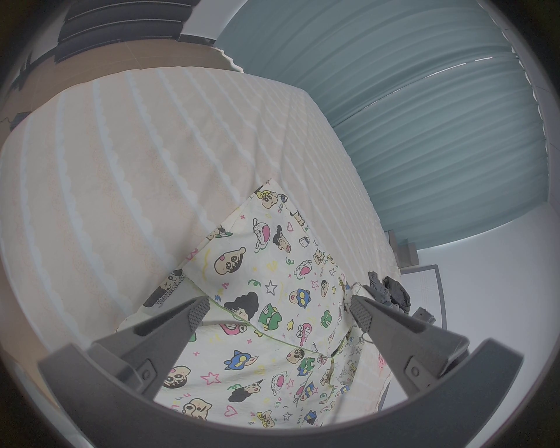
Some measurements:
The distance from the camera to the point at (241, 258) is 22.3 cm.
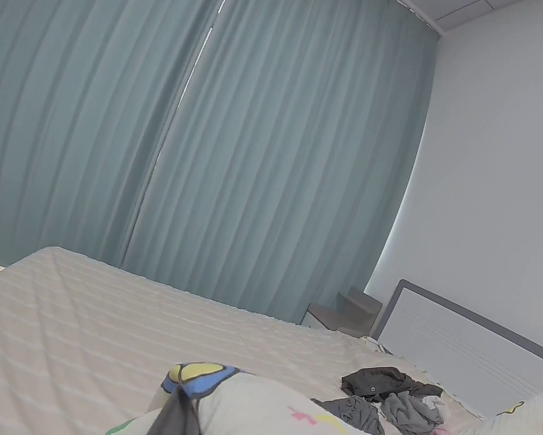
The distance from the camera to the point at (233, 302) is 167.8 cm.
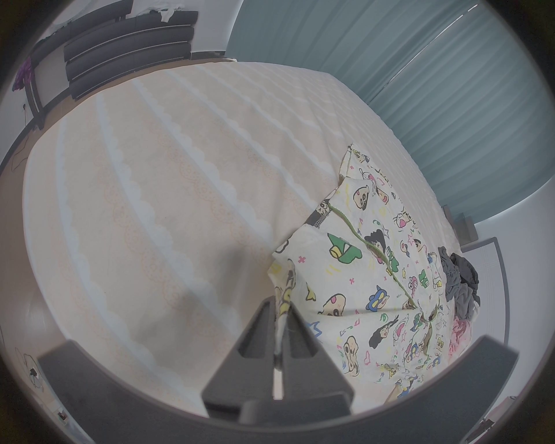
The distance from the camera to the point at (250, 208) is 15.1 cm.
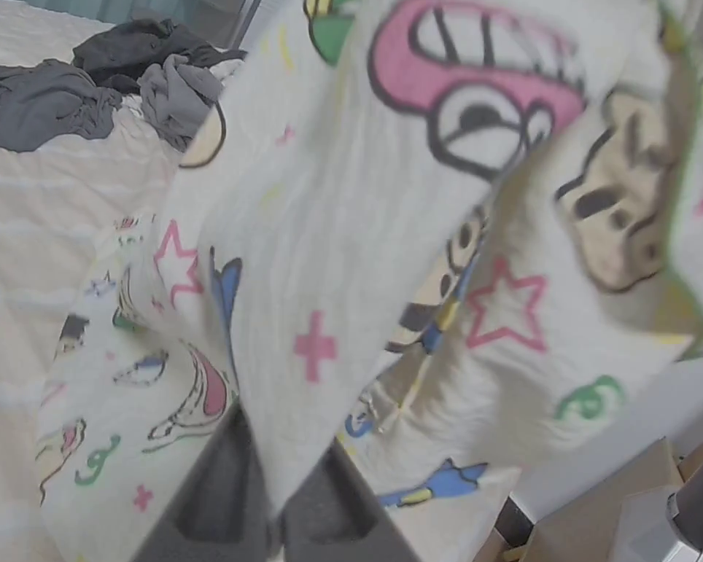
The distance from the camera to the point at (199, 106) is 47.1 cm.
